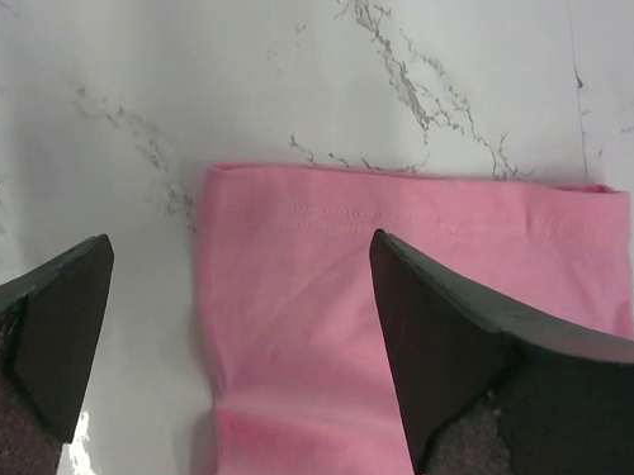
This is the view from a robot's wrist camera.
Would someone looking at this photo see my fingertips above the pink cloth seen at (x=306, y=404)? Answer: Yes
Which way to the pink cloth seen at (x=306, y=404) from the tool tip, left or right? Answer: Right
